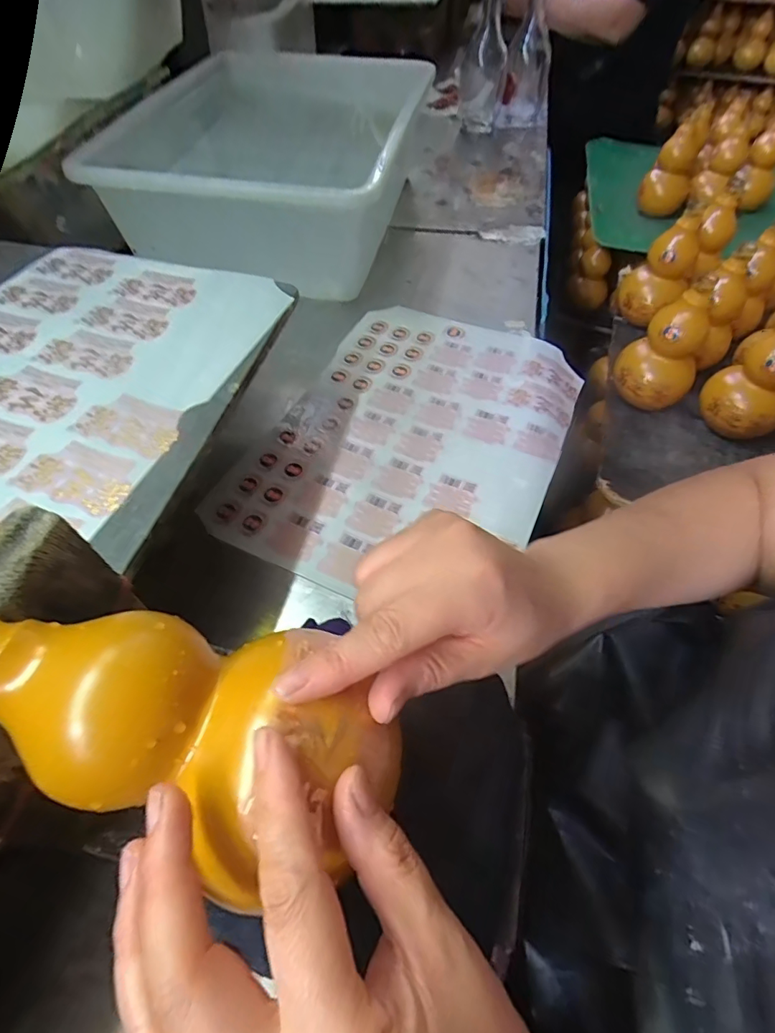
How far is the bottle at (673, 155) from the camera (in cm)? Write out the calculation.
Opposite edges: (708, 101), (650, 218)
Actual span ≈ 26.3 cm
Apparent span = √((708 − 650)² + (218 − 101)²) = 131 px
Focal length ≈ 490 px
Distance from the camera = focal length × actual span ÷ apparent span = 490 × 26.3 ÷ 131 = 98.4 cm
